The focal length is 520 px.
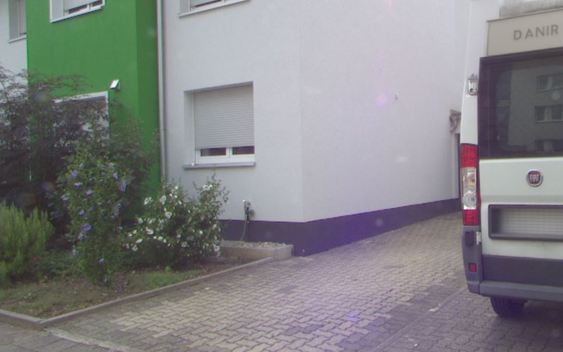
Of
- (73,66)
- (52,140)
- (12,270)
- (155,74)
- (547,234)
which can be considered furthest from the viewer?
(73,66)

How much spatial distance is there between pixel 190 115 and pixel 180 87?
51 centimetres

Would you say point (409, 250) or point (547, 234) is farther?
point (409, 250)

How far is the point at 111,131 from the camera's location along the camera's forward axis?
33.0 feet

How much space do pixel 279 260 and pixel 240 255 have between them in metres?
0.60

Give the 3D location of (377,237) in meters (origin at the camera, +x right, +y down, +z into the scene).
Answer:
(1.80, 1.12, 9.60)

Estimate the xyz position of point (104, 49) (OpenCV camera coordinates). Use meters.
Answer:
(-3.26, -2.26, 10.32)

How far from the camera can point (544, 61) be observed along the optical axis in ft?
11.4

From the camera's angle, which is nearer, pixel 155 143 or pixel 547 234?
pixel 547 234

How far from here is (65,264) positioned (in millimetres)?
7628

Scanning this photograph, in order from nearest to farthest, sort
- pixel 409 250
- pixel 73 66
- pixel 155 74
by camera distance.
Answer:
1. pixel 409 250
2. pixel 155 74
3. pixel 73 66

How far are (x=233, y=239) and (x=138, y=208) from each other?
1563 mm

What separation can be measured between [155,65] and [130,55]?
0.45 meters

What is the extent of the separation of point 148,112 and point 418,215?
5986 millimetres

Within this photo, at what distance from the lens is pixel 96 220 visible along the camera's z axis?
655 cm

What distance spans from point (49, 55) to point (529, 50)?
1038 centimetres

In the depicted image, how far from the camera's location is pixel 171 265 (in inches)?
300

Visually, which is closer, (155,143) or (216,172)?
(216,172)

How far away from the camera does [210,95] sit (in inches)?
379

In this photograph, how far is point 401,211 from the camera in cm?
1063

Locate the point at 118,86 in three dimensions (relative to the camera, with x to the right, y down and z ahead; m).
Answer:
(-2.92, -1.57, 10.03)

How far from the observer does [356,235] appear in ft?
30.5

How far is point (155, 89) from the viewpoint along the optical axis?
32.5 ft
